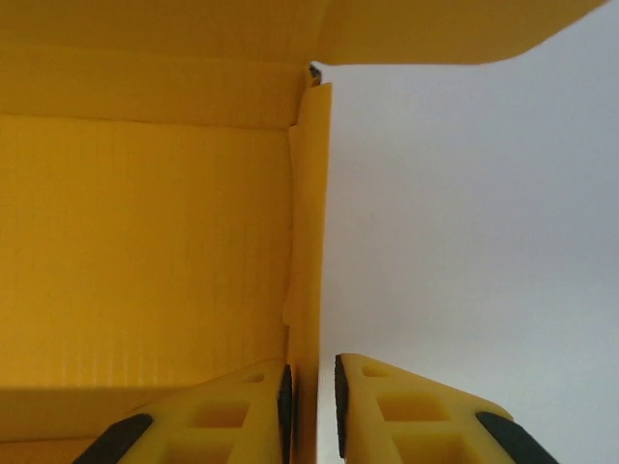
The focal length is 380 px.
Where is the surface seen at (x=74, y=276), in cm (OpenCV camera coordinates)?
(-7.5, 1.4, 11.8)

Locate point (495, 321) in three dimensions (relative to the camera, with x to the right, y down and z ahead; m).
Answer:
(0.066, 0.033, 0.136)

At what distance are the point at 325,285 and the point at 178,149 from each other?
65 mm

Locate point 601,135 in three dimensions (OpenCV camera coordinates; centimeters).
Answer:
(11.1, -3.7, 14.3)

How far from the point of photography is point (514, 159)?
13.8 centimetres

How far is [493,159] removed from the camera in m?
0.137

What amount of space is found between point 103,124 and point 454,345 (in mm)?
139

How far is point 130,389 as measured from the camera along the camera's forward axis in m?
0.119

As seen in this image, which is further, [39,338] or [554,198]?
[554,198]

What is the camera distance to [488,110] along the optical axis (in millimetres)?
137

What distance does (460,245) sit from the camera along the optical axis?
0.441ft

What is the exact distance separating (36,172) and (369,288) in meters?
0.113

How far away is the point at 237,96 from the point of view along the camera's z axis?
0.117 meters

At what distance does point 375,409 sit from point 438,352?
78mm

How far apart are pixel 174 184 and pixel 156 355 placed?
5.5 centimetres

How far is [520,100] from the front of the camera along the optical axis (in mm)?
139

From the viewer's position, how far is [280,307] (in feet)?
0.403

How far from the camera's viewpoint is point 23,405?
0.377 feet

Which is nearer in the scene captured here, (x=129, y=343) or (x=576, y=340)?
(x=129, y=343)

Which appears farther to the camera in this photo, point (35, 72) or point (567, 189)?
point (567, 189)

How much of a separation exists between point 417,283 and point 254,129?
0.250 ft
